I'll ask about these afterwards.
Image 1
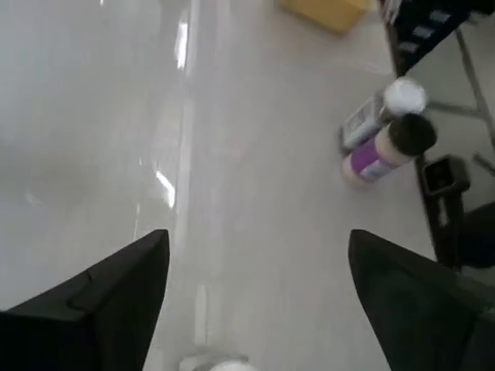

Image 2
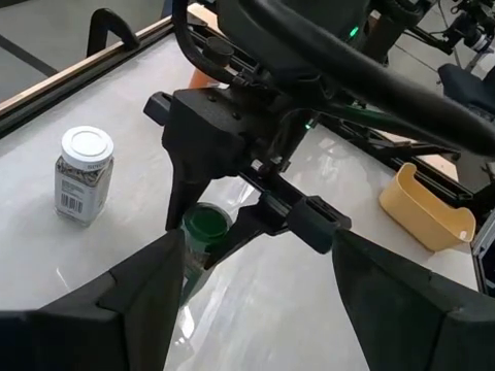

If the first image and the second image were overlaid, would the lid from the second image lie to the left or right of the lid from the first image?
left
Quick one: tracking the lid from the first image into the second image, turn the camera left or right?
left
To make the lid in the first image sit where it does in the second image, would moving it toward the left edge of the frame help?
yes
